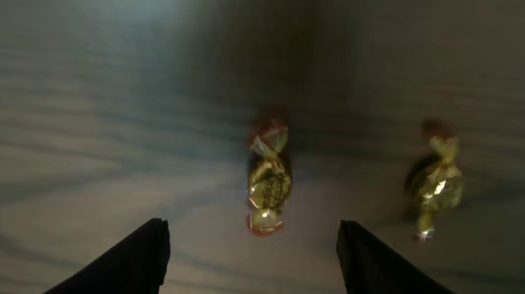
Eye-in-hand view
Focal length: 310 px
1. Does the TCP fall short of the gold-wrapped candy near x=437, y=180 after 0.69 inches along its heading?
Yes
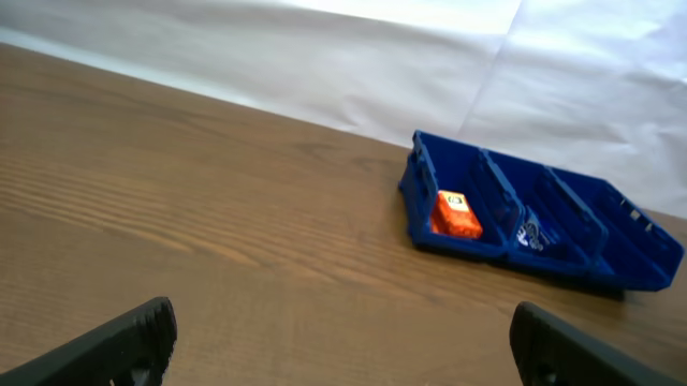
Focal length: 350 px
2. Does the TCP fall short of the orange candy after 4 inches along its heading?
Yes
